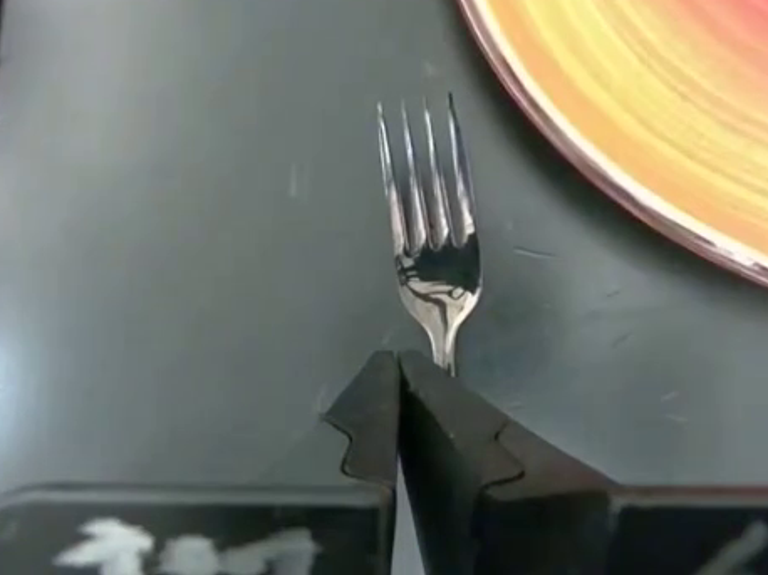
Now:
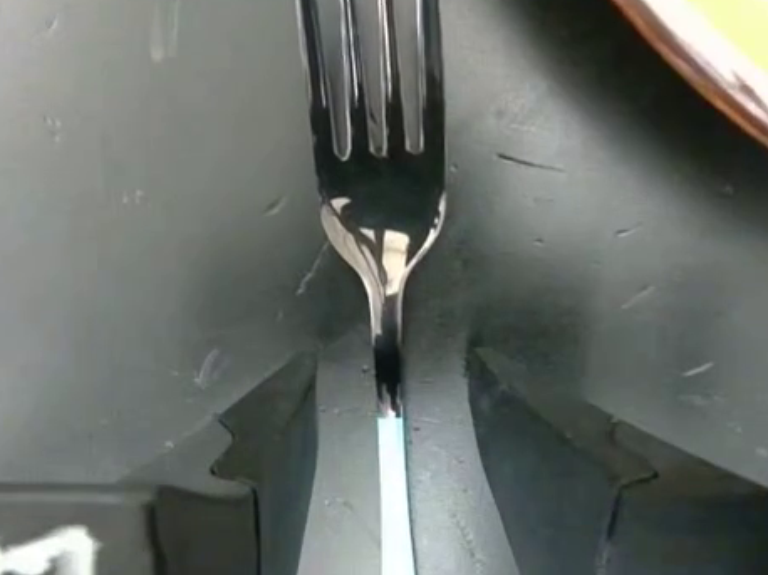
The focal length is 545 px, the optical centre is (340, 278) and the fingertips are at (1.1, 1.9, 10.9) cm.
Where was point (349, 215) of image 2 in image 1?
[418, 287]
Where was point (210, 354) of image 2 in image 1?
[324, 386]
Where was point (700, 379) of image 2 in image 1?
[674, 400]
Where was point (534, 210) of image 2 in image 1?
[543, 283]
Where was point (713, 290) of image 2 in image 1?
[678, 336]
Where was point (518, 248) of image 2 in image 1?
[535, 309]
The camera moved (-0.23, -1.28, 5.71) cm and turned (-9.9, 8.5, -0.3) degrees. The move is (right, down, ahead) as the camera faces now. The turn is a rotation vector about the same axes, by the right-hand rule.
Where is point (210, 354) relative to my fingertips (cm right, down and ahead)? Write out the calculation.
In image 1: (324, 386)
Lens distortion: small
Corrected for the turn = (324, 386) rotated by (9.9, -8.5, 0.3) degrees = (243, 291)
Shift in y = 291 - 354 = -63 px
Pixels from centre = 291 - 278 = 13 px
Depth = (focal length · move down - pixels from centre · move ahead) / shift = (545 · (-1.28) - 13 · 5.71) / (-63) = (-697.6 - 74.23) / (-63) = -771.83 / (-63) = 12.3 cm
Right of the camera = (x - centre x) · depth / focal length = (210 - 340) · 12.3 / 545 = -2.9 cm
Down from the camera = (y - centre y) · depth / focal length = (354 - 278) · 12.3 / 545 = 1.7 cm
From the fingertips = (right, down, depth) - fingertips = (-2.9, 1.7, 12.3) - (1.1, 1.9, 10.9) = (-4.0, -0.2, 1.4) cm
If I closed now, would that point be between the fingertips? maybe
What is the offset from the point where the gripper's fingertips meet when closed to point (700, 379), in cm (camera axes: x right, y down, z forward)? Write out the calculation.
In image 1: (674, 400)
Lens distortion: small
Corrected for the turn = (674, 400) rotated by (9.9, -8.5, 0.3) degrees = (565, 300)
Shift in x = 565 - 700 = -135 px
Pixels from centre = 565 - 340 = 225 px
Depth = (focal length · move right - pixels from centre · move ahead) / shift = (545 · (-0.23) - 225 · 5.71) / (-135) = (-125.35 - 1284.75) / (-135) = -1410.1 / (-135) = 10.4 cm
Right of the camera = (x - centre x) · depth / focal length = (700 - 340) · 10.4 / 545 = 6.9 cm
Down from the camera = (y - centre y) · depth / focal length = (379 - 278) · 10.4 / 545 = 1.9 cm
From the fingertips = (right, down, depth) - fingertips = (6.9, 1.9, 10.4) - (1.1, 1.9, 10.9) = (5.8, 0.0, -0.5) cm
If I closed now, would that point be between the fingertips? no
